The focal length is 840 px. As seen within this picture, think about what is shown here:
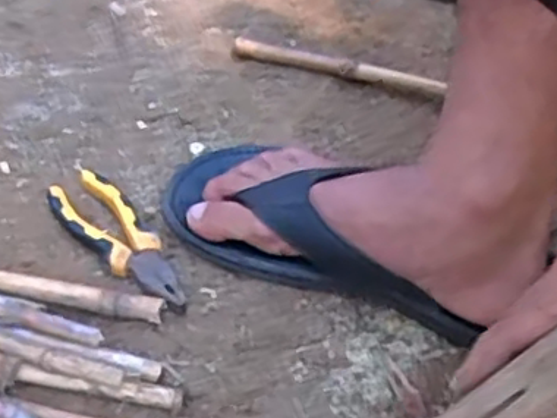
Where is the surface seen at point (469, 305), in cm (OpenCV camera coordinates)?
(12.0, 6.1, 56.8)

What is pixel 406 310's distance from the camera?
1.979 feet

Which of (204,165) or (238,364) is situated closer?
(238,364)

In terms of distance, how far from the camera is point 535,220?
53.6 cm

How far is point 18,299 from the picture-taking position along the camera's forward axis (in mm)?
572

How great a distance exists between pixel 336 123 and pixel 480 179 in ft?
0.673

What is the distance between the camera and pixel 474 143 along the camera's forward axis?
0.522 metres

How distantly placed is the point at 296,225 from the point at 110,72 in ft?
0.876

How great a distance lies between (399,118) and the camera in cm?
71.3

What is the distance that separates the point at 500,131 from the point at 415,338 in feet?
0.536

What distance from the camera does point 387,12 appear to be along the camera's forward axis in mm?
799

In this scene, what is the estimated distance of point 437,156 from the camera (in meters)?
0.535

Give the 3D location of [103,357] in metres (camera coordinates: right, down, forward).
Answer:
(-0.114, 0.097, 0.546)

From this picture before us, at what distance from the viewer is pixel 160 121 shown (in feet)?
2.364

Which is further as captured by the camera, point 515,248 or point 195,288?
point 195,288

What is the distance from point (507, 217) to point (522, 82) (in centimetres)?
8.1

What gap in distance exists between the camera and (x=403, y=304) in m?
0.597

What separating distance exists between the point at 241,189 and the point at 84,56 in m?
0.235

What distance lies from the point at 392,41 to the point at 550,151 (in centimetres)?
29.0

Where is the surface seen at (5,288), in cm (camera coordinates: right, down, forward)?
(-19.3, 5.6, 57.9)
